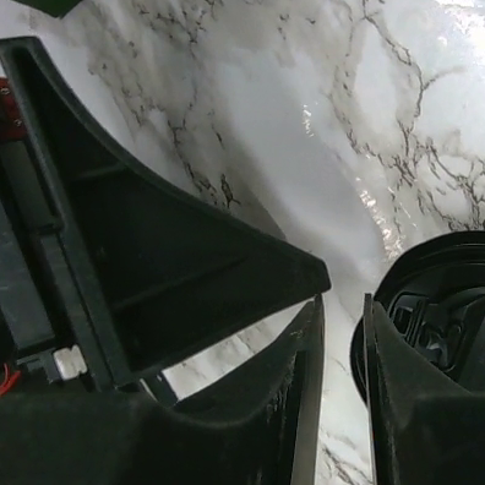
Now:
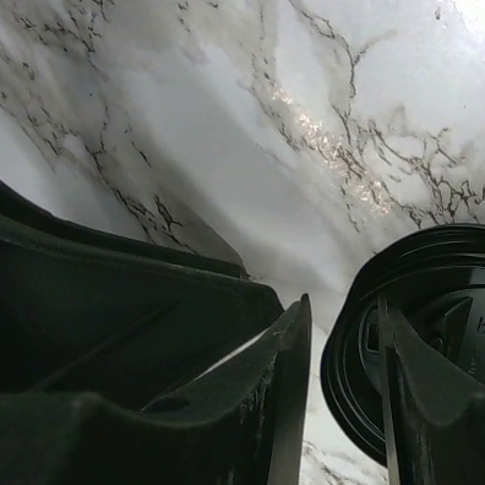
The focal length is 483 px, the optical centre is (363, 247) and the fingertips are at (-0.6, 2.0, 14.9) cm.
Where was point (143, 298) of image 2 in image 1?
[222, 247]
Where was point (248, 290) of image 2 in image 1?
[305, 259]
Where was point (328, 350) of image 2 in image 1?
[358, 334]
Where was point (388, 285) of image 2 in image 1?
[420, 274]
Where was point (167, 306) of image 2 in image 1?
[239, 258]
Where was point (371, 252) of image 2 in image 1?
[408, 248]
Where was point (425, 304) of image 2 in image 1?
[450, 295]
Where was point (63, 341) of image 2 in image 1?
[153, 268]
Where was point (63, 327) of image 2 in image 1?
[156, 257]
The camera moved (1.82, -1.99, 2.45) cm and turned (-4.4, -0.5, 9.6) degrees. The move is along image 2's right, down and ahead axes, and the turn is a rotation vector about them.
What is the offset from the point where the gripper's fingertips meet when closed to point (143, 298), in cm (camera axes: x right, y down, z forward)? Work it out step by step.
In image 1: (222, 247)
Lens distortion: small
Corrected for the turn = (222, 247) rotated by (4.4, 0.5, -9.6) degrees = (225, 233)
Disparity in x = 225 − 143 = 82 px
Pixels from centre = 225 − 363 = -138 px
Depth = (focal length × move right − pixels from centre × move ahead) ÷ disparity = (483 × 1.82 − (-138) × 2.45) ÷ 82 = (879.06 − (-338.1)) ÷ 82 = 1217.16 ÷ 82 = 14.8 cm
Right of the camera = (x − centre x) × depth ÷ focal length = (143 − 363) × 14.8 ÷ 483 = -6.7 cm
Down from the camera = (y − centre y) × depth ÷ focal length = (298 − 247) × 14.8 ÷ 483 = 1.6 cm
Offset = (right, down, depth) − fingertips = (-6.7, 1.6, 14.8) − (-0.6, 2.0, 14.9) = (-6.1, -0.4, -0.1) cm
Between the fingers? no
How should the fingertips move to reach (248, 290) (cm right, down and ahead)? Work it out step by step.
In image 1: (305, 259)
Lens distortion: small
Corrected for the turn = (305, 259) rotated by (4.4, 0.5, -9.6) degrees = (309, 231)
Disparity in x = 309 − 248 = 61 px
Pixels from centre = 309 − 363 = -54 px
Depth = (focal length × move right − pixels from centre × move ahead) ÷ disparity = (483 × 1.82 − (-54) × 2.45) ÷ 61 = (879.06 − (-132.3)) ÷ 61 = 1011.36 ÷ 61 = 16.6 cm
Right of the camera = (x − centre x) × depth ÷ focal length = (248 − 363) × 16.6 ÷ 483 = -4.0 cm
Down from the camera = (y − centre y) × depth ÷ focal length = (290 − 247) × 16.6 ÷ 483 = 1.5 cm
Offset = (right, down, depth) − fingertips = (-4.0, 1.5, 16.6) − (-0.6, 2.0, 14.9) = (-3.4, -0.5, 1.7) cm
Between the fingers? maybe
